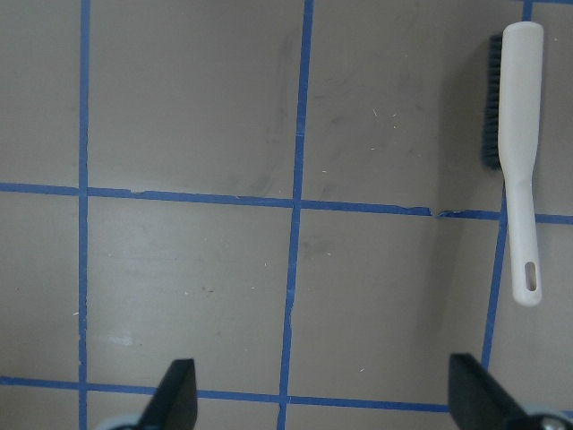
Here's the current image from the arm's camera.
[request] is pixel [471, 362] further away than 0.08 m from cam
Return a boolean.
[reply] true
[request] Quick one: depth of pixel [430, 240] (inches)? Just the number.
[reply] 18.7
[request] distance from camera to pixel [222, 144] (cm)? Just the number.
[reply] 46.4
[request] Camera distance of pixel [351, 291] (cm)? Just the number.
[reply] 48.4
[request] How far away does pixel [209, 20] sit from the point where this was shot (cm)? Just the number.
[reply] 44.6
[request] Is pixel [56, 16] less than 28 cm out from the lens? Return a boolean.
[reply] false
